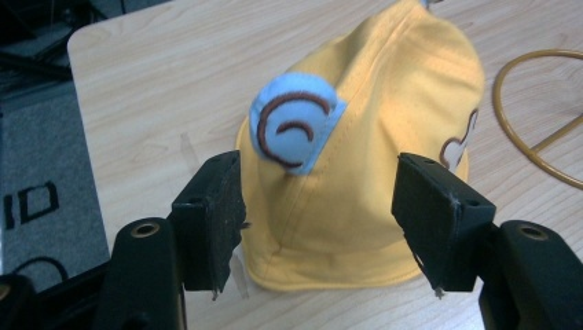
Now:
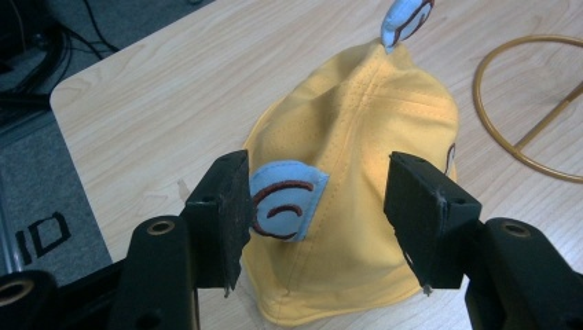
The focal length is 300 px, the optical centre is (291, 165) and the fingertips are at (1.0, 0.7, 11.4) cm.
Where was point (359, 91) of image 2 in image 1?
[389, 25]
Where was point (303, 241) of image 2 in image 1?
[308, 175]
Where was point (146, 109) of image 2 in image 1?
[162, 63]
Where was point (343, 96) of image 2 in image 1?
[371, 26]
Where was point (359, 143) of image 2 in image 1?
[379, 88]
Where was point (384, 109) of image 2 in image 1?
[410, 59]
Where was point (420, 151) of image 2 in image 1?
[440, 109]
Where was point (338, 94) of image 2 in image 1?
[367, 25]
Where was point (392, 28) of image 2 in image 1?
out of view
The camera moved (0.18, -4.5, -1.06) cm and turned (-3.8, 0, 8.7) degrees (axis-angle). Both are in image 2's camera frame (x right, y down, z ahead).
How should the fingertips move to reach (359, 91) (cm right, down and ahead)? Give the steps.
Match in image 1: (389, 25)
Lens distortion: small
Without the rotation = (389, 25) rotated by (3.8, 0, -8.7) degrees = (368, -14)
Parallax in y = -14 - 91 = -105 px
Pixels from centre = -14 - 165 = -179 px
Depth = (focal length * move down - pixels from centre * move ahead) / parallax = (300 * (-4.5) - (-179) * (-1.06)) / (-105) = (-1350 - 189.74) / (-105) = -1539.74 / (-105) = 14.7 cm
Right of the camera = (x - centre x) * depth / focal length = (359 - 291) * 14.7 / 300 = 3.3 cm
Down from the camera = (y - centre y) * depth / focal length = (91 - 165) * 14.7 / 300 = -3.6 cm
Offset = (right, down, depth) - fingertips = (3.3, -3.6, 14.7) - (1.0, 0.7, 11.4) = (2.3, -4.3, 3.3) cm
Between the fingers? no
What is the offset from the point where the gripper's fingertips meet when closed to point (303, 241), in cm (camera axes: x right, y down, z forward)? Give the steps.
Match in image 1: (308, 175)
Lens distortion: small
Without the rotation = (308, 175) rotated by (3.8, 0, -8.7) degrees = (308, 152)
Parallax in y = 152 - 241 = -89 px
Pixels from centre = 152 - 165 = -13 px
Depth = (focal length * move down - pixels from centre * move ahead) / parallax = (300 * (-4.5) - (-13) * (-1.06)) / (-89) = (-1350 - 13.78) / (-89) = -1363.78 / (-89) = 15.3 cm
Right of the camera = (x - centre x) * depth / focal length = (303 - 291) * 15.3 / 300 = 0.6 cm
Down from the camera = (y - centre y) * depth / focal length = (241 - 165) * 15.3 / 300 = 3.9 cm
Offset = (right, down, depth) - fingertips = (0.6, 3.9, 15.3) - (1.0, 0.7, 11.4) = (-0.4, 3.2, 3.9) cm
Between the fingers? no
